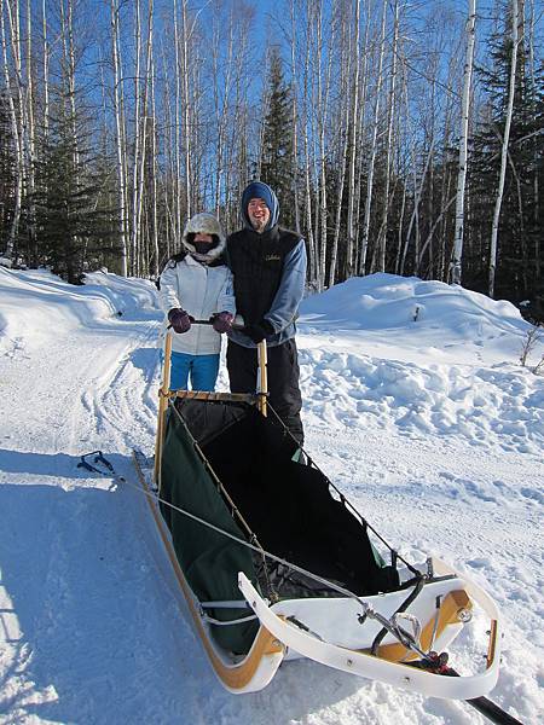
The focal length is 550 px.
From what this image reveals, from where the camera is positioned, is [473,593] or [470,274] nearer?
[473,593]

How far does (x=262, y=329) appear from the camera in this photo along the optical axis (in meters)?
3.15

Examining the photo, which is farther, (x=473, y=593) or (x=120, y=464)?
(x=120, y=464)

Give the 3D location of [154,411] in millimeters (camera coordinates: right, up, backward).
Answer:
(-1046, -435, -4867)

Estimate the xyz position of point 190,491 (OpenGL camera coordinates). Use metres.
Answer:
(-0.35, -0.56, -2.37)

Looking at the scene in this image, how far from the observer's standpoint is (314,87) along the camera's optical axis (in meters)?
16.8

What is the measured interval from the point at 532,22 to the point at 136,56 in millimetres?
11752

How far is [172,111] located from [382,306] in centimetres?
1461

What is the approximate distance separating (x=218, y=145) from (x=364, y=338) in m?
16.7

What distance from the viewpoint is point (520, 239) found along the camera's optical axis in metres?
17.0

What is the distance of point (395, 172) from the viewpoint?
23.2 metres

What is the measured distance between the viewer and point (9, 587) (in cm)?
236

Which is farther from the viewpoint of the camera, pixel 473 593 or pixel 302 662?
pixel 302 662

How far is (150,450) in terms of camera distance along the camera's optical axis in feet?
13.0

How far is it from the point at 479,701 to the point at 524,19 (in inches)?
684

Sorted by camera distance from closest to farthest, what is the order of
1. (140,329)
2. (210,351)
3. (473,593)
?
(473,593) < (210,351) < (140,329)

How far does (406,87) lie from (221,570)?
2085 centimetres

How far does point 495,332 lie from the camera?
27.5 ft

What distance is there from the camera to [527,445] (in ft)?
14.5

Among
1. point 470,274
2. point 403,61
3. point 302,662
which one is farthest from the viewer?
point 470,274

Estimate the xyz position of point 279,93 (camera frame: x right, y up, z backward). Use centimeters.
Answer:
(31, 1077, -2195)

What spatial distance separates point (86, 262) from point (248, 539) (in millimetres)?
16463

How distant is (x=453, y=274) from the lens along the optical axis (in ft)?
35.6
